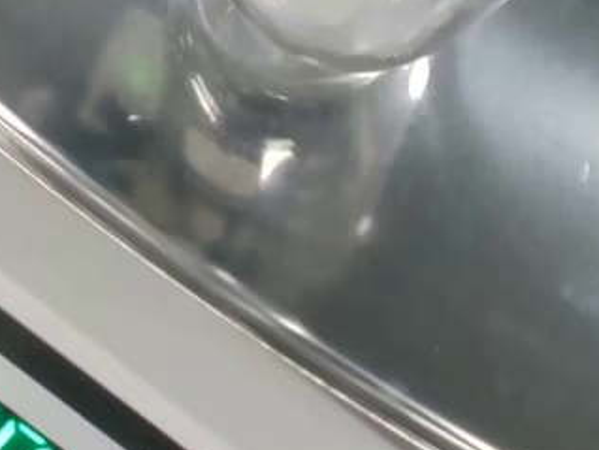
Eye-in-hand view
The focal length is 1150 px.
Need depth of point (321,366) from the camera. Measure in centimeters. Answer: 17.9
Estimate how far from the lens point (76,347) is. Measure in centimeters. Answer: 18.6
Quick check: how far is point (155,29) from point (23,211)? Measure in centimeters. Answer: 3.7
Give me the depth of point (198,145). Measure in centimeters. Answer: 18.6
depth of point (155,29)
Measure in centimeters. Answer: 19.1
